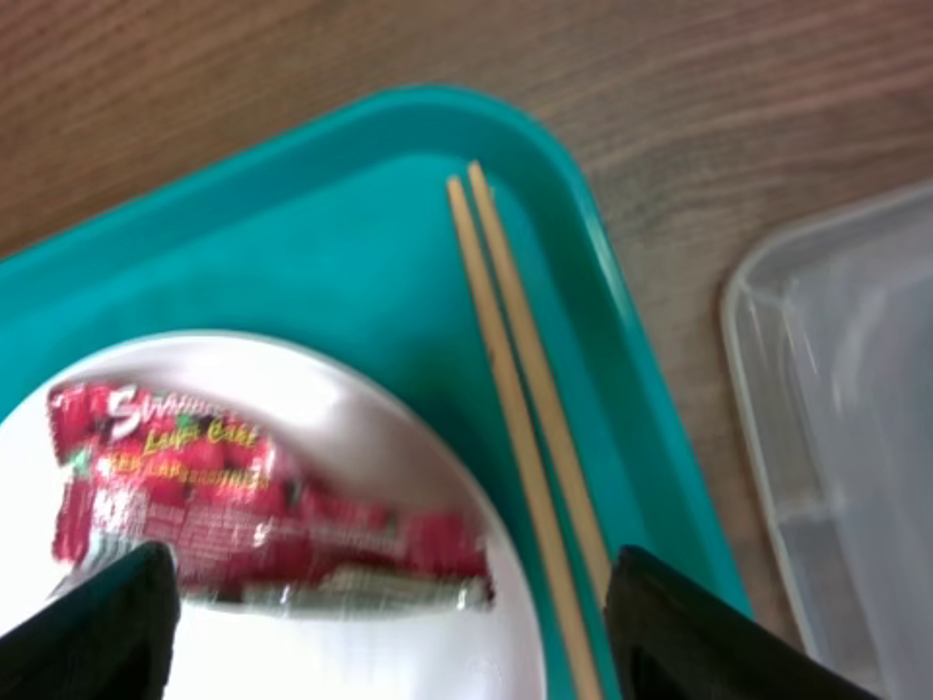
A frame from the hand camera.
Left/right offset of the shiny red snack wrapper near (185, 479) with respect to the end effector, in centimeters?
5.8 cm left or so.
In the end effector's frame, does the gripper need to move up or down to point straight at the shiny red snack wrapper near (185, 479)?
You'd move down.
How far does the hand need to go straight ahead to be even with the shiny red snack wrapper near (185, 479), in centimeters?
About 7.4 cm, forward only.
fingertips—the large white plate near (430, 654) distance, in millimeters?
About 102 mm.
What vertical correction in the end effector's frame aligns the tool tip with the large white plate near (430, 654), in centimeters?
Move 8.5 cm down.
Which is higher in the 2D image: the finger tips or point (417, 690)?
In the 2D image, the finger tips appear higher than point (417, 690).
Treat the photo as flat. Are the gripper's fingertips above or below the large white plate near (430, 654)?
In the photo, the gripper's fingertips are above the large white plate near (430, 654).
